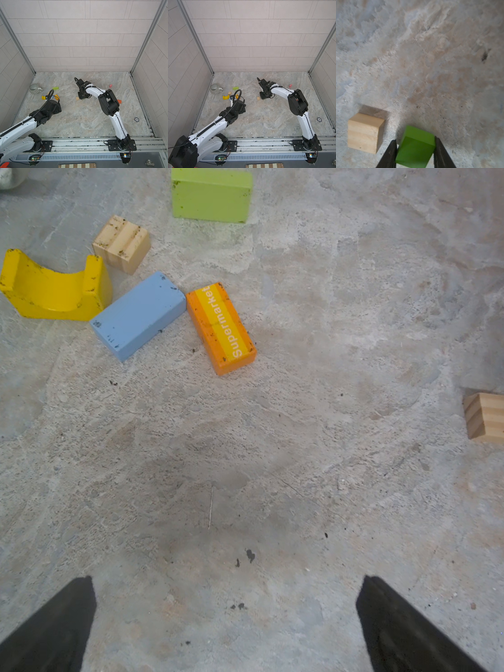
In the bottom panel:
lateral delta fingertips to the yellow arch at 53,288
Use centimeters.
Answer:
11.6cm left
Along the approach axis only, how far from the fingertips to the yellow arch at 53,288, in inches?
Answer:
Roughly 6.4in
